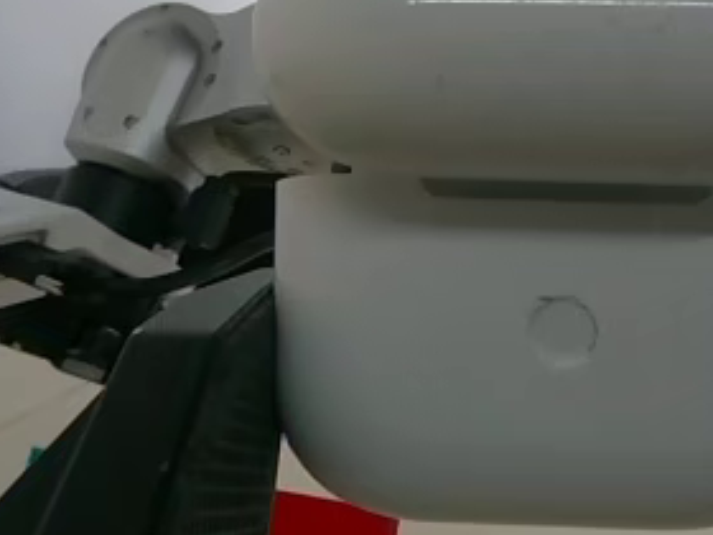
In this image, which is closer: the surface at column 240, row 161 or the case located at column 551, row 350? The case located at column 551, row 350, by the look of it.
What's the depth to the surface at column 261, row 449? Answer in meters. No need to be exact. I'd estimate 0.09 meters.
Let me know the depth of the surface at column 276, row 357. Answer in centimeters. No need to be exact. The depth is 9 centimeters.
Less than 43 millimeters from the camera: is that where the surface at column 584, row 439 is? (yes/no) no
